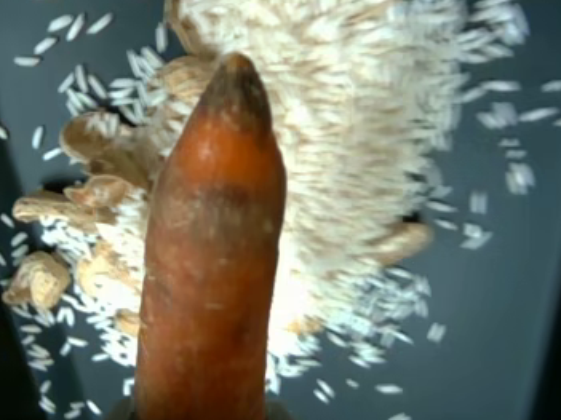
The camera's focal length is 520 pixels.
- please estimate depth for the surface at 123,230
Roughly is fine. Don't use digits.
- Fourteen centimetres.
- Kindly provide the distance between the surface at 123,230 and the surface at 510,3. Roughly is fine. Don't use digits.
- Eleven centimetres.
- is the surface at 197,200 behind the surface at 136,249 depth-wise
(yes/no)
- No.
